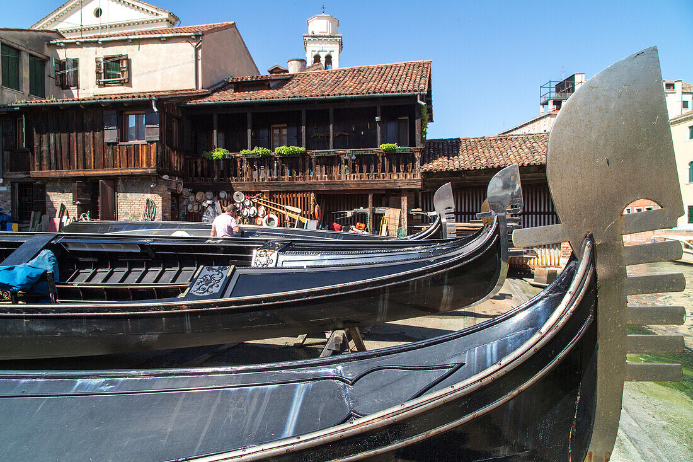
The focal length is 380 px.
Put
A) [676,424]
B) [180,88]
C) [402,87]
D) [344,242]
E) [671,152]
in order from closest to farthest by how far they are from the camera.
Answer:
[671,152] < [676,424] < [344,242] < [402,87] < [180,88]

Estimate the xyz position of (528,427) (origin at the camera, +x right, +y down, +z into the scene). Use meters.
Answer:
(0.71, 0.77, 1.48)

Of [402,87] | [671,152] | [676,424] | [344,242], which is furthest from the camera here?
[402,87]

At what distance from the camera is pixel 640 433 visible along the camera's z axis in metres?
3.01

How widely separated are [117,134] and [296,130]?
552 centimetres

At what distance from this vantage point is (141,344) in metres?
3.67

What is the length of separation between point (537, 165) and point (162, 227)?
9.10 m

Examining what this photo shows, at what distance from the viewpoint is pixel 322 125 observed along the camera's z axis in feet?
41.3

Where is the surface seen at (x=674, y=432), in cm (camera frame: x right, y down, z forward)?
(274, 169, 315)

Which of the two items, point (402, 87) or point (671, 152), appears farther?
point (402, 87)

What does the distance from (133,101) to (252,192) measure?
441 cm

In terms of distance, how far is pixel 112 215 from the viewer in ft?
37.7

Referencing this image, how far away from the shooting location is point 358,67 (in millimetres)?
13945

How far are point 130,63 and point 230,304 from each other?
1397cm

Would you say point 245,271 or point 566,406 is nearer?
point 566,406

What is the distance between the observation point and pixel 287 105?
11.9 metres

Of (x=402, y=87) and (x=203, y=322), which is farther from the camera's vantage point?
(x=402, y=87)

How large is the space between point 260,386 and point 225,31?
16349mm

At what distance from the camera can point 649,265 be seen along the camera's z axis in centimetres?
1370

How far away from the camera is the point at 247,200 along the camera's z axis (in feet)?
37.9

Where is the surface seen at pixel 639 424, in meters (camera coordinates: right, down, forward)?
(2.48, 1.64, 3.18)

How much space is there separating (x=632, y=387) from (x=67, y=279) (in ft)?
21.7

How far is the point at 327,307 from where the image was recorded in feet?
12.3
